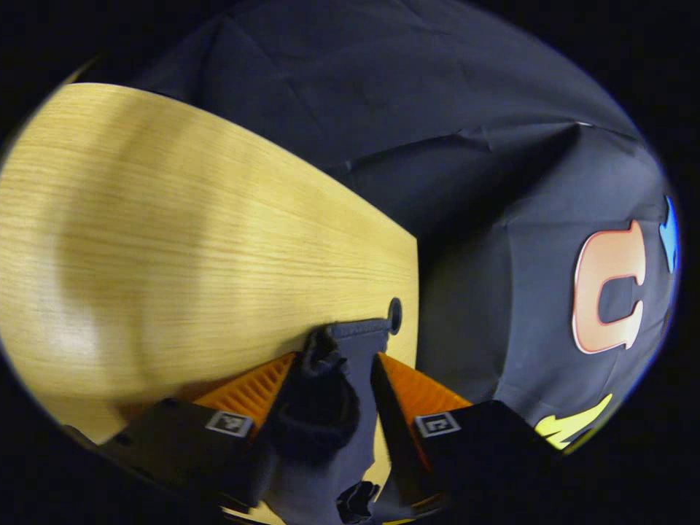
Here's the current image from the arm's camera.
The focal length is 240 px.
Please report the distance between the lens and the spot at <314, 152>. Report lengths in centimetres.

Roughly 51.0 cm from the viewpoint.

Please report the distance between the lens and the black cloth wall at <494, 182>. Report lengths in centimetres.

Roughly 37.7 cm from the viewpoint.

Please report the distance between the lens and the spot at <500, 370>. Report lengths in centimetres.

Roughly 31.5 cm from the viewpoint.

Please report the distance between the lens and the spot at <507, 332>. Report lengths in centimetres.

Roughly 32.5 cm from the viewpoint.

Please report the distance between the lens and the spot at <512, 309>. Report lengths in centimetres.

Roughly 32.7 cm from the viewpoint.

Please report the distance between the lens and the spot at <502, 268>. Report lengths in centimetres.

Roughly 35.0 cm from the viewpoint.

